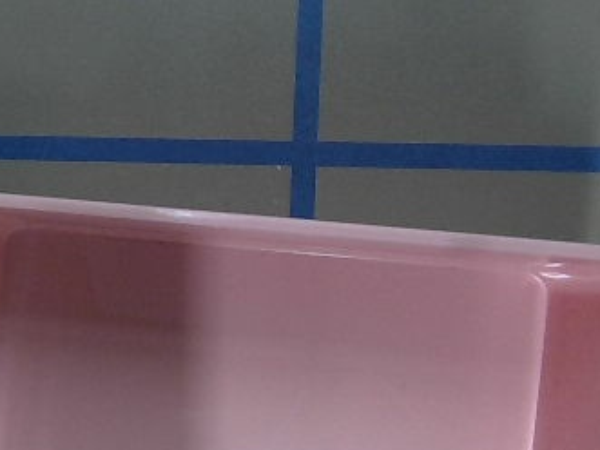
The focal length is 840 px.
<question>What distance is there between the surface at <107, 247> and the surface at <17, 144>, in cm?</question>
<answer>5.9</answer>
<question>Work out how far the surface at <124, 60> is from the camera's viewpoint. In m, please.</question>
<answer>0.345</answer>
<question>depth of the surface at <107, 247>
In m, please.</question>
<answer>0.340</answer>
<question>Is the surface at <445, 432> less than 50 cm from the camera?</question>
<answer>Yes.</answer>
